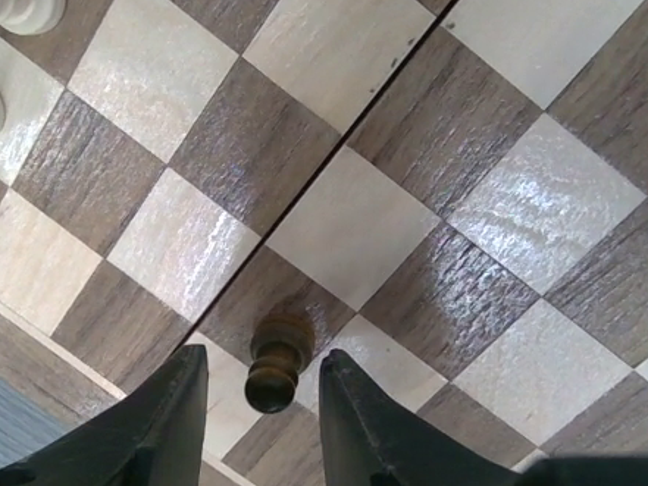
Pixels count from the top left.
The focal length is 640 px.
Can you estimate how far point (501, 196) is from point (578, 428) (centimeters)?
6.5 cm
How far away from the viewer does point (634, 43) sit (centimeters)?
13.2 cm
does point (291, 341) exceed 8 cm in distance from the camera
yes
In the actual world, point (473, 27) is how far from point (291, 341) (centimeters)?
7.9 cm
